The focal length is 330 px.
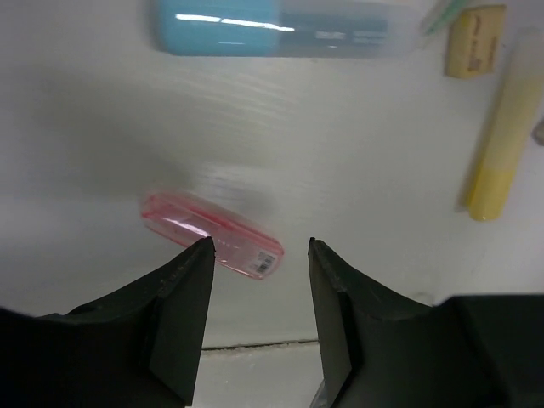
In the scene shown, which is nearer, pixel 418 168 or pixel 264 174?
pixel 264 174

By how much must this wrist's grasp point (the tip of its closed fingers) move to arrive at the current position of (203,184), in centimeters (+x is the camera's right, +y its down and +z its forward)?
(-3.0, -2.9, 2.4)

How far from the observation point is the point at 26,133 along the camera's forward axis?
0.448ft

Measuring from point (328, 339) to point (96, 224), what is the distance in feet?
0.424

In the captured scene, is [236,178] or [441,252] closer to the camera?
[236,178]

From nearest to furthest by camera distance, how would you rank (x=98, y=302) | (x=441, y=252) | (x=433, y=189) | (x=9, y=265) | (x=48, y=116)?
(x=98, y=302) → (x=48, y=116) → (x=9, y=265) → (x=433, y=189) → (x=441, y=252)

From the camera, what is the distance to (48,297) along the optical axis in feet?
0.574

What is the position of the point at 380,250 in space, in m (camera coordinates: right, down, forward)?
(0.077, 0.033, 0.243)

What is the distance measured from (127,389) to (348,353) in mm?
46

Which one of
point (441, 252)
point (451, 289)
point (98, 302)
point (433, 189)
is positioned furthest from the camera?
point (451, 289)

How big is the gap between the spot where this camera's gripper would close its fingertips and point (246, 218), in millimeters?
45

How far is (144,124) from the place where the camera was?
15.0 centimetres

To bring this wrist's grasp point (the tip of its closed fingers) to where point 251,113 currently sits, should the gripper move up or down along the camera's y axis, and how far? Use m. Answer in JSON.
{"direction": "up", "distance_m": 0.063}

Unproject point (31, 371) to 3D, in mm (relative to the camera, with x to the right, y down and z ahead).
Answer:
(-32, 22, 43)

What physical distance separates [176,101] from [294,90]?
0.187 feet

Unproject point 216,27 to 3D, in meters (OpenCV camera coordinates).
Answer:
(-0.023, -0.068, 0.127)

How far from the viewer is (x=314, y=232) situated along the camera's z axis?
213 mm

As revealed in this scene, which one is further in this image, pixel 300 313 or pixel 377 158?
pixel 300 313

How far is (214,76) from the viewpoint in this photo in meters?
0.150

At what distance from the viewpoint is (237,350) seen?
242mm

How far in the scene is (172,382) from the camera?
0.088 meters

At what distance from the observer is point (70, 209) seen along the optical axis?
0.157m

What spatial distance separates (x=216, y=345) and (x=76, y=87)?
18.3 cm

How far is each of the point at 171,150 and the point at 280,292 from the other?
0.409 feet

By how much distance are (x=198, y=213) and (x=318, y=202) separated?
0.236 ft

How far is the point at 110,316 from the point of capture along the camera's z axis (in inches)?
2.60

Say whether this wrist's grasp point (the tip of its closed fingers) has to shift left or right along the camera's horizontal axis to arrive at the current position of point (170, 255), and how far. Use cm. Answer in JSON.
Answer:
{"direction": "left", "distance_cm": 5.2}
